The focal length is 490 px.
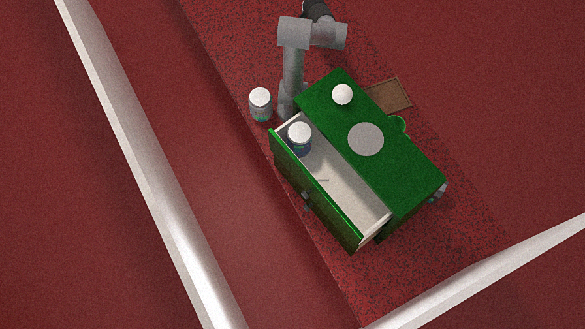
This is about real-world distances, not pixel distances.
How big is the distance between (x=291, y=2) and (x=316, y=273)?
1162 mm

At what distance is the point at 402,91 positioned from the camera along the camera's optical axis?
1.759 meters

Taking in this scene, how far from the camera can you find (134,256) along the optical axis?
7.274ft

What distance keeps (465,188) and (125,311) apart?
1.506m

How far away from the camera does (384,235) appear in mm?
1448

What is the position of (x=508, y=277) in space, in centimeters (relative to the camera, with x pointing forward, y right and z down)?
(219.3, 97.0, 50.8)

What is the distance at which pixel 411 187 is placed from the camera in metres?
1.282

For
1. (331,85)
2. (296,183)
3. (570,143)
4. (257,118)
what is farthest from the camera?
(570,143)

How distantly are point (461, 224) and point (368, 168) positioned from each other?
49.3 centimetres

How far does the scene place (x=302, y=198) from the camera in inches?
62.59

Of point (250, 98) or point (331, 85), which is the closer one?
point (331, 85)

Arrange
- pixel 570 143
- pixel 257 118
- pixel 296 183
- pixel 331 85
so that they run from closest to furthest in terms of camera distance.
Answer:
pixel 331 85 < pixel 296 183 < pixel 257 118 < pixel 570 143

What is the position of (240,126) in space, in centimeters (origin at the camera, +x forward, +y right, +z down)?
(244.8, -26.0, -19.1)

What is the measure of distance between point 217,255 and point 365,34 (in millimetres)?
1156

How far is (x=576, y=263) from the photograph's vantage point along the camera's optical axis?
2.217m

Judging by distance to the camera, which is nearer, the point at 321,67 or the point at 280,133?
the point at 280,133

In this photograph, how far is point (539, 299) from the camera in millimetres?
2160

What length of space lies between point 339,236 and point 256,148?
1.018 meters

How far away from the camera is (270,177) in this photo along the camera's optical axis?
2353mm

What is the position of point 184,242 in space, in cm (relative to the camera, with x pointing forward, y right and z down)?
(122.7, -27.1, 19.6)

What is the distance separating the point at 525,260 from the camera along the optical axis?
3.474 ft

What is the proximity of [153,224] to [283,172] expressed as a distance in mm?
944
